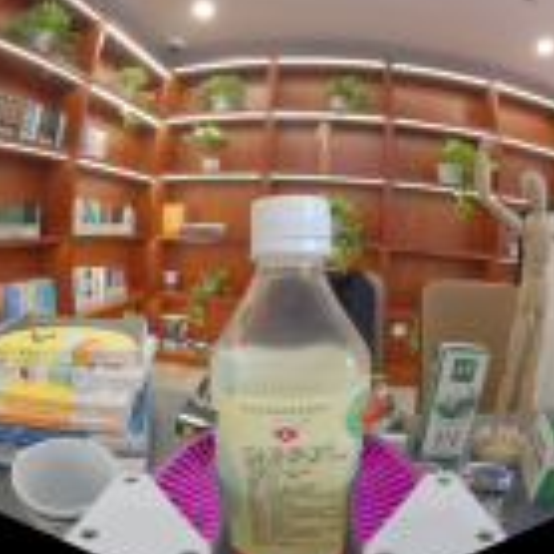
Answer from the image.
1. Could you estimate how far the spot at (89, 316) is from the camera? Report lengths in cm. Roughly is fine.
Approximately 181 cm.
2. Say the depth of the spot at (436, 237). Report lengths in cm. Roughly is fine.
About 225 cm.
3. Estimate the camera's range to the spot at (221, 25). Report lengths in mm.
1905 mm, roughly.
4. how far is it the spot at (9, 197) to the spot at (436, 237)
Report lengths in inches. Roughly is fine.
Just about 103 in.
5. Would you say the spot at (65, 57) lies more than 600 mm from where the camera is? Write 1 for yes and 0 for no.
1
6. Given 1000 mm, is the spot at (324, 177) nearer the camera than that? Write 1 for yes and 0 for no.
0
